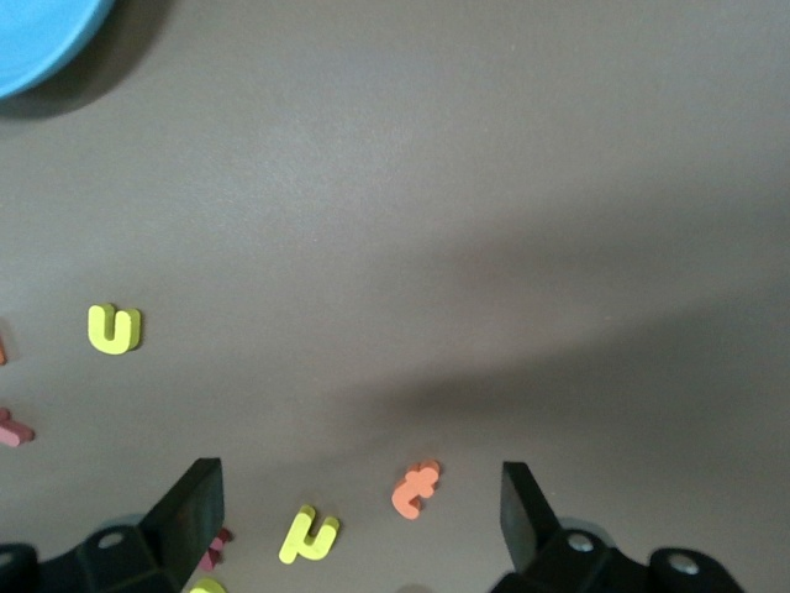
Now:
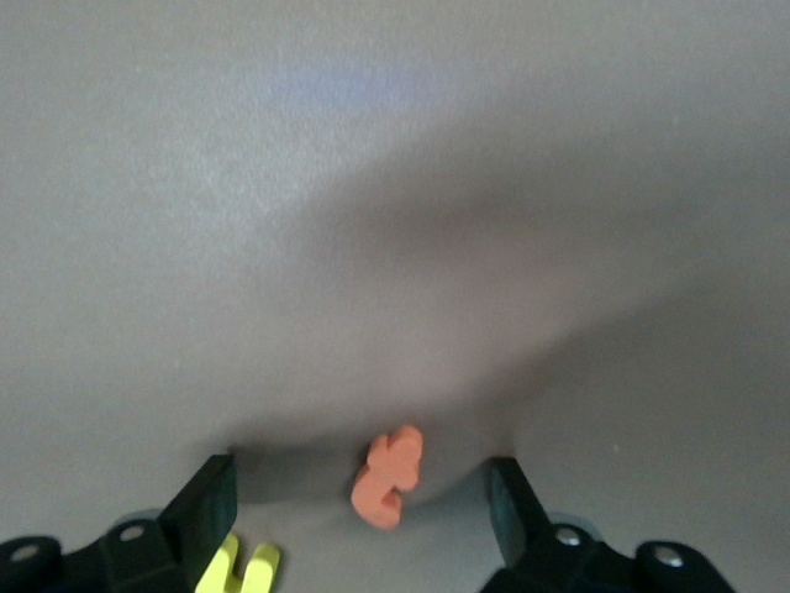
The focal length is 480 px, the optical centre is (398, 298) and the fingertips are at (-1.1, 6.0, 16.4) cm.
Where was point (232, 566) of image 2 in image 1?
[309, 527]
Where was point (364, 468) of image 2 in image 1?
[401, 481]
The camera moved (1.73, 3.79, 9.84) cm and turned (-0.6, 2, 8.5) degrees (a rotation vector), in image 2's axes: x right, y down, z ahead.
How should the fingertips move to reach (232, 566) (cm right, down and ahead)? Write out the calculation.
Same point in image 1: (309, 527)
Lens distortion: small
Without the rotation = (309, 527) rotated by (0.6, -2, -8.5) degrees = (327, 534)
Disparity in x = 327 - 232 = 95 px
Pixels from centre = 327 - 398 = -71 px
Depth = (focal length * move right - pixels from centre * move ahead) / disparity = (480 * 1.73 - (-71) * 9.84) / 95 = (830.4 - (-698.64)) / 95 = 1529.04 / 95 = 16.1 cm
Right of the camera = (x - centre x) * depth / focal length = (232 - 398) * 16.1 / 480 = -5.6 cm
Down from the camera = (y - centre y) * depth / focal length = (566 - 298) * 16.1 / 480 = 9.0 cm
Offset = (right, down, depth) - fingertips = (-5.6, 9.0, 16.1) - (-1.1, 6.0, 16.4) = (-4.5, 3.0, -0.3) cm
Between the fingers? no
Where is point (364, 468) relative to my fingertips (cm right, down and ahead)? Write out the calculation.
Same point in image 1: (401, 481)
Lens distortion: small
Without the rotation = (401, 481) rotated by (0.6, -2, -8.5) degrees = (411, 474)
Disparity in x = 411 - 364 = 47 px
Pixels from centre = 411 - 398 = 13 px
Depth = (focal length * move right - pixels from centre * move ahead) / disparity = (480 * 1.73 - 13 * 9.84) / 47 = (830.4 - 127.92) / 47 = 702.48 / 47 = 14.9 cm
Right of the camera = (x - centre x) * depth / focal length = (364 - 398) * 14.9 / 480 = -1.1 cm
Down from the camera = (y - centre y) * depth / focal length = (468 - 298) * 14.9 / 480 = 5.3 cm
Offset = (right, down, depth) - fingertips = (-1.1, 5.3, 14.9) - (-1.1, 6.0, 16.4) = (0.0, -0.7, -1.5) cm
Between the fingers? yes
